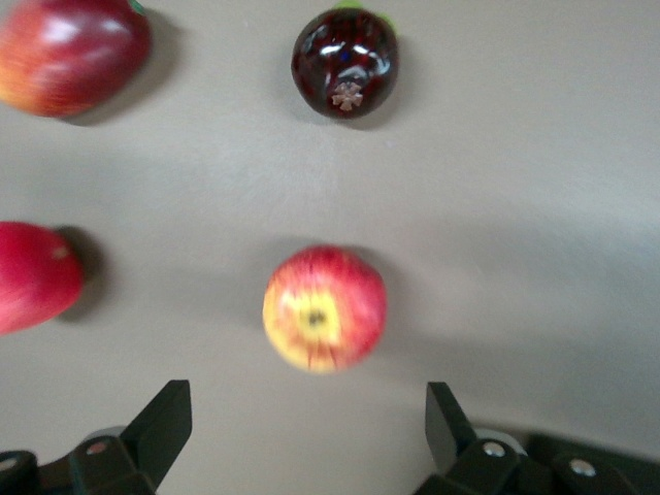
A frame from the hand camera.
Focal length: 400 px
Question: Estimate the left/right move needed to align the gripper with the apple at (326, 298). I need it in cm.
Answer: 0.7 cm to the right.

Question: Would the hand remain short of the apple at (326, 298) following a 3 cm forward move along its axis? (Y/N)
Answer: Y.

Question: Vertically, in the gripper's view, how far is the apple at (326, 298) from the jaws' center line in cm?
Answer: 3.3 cm up.

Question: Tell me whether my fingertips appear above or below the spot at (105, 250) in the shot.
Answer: Below.

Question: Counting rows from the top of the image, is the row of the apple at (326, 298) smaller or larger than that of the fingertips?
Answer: Smaller.

